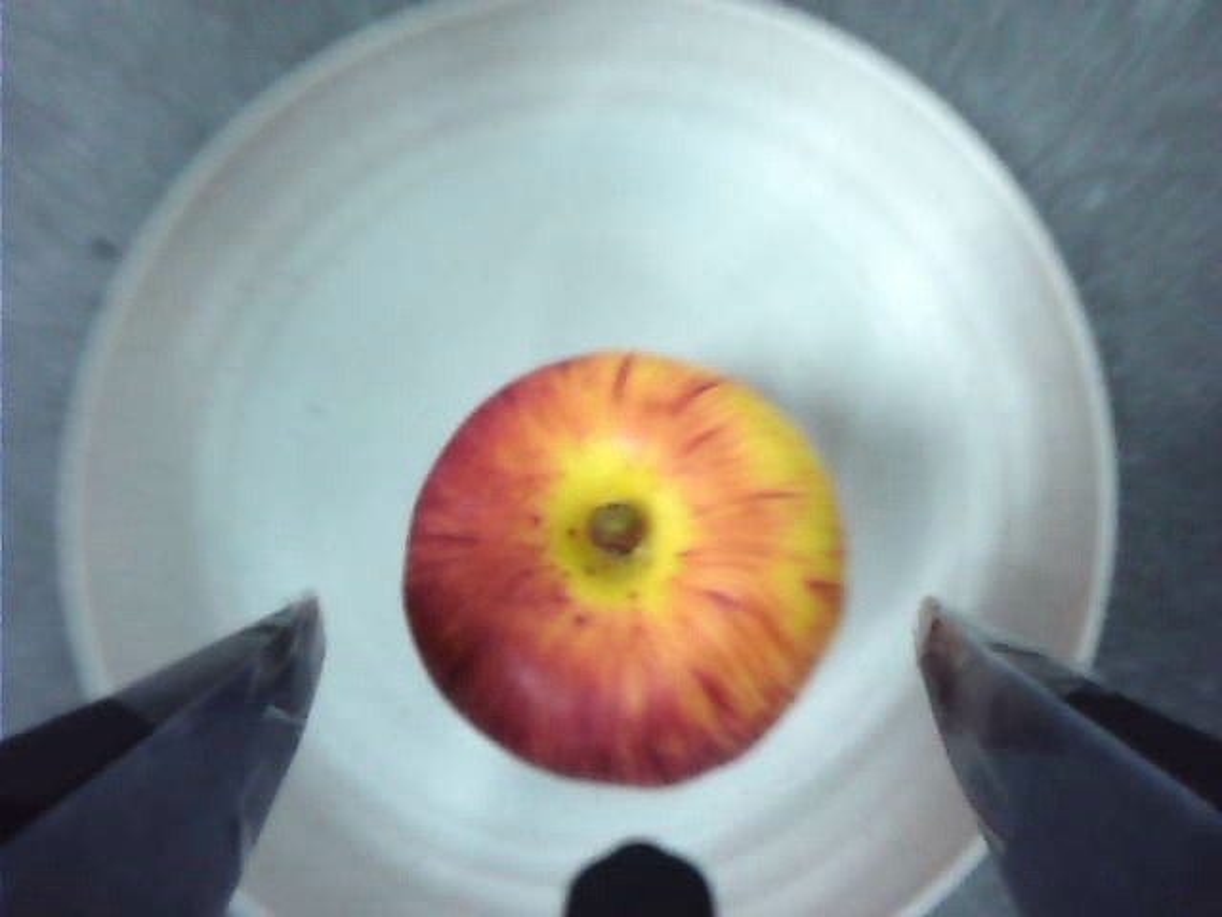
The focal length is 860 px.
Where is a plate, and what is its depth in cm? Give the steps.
Position in the image: (575, 191)
Edge pixels: (63, 458), (1112, 458)
Apparent size = 1112 - 63 = 1049 px
Physical size ~ 23.6 cm
Distance from the camera = focal length * physical size / apparent size = 860 * 23.6 / 1049 = 19.3 cm
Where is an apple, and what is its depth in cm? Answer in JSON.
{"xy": [621, 562], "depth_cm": 12.0}
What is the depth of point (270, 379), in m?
0.204
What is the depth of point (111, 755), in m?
0.084
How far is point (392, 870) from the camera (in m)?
0.182
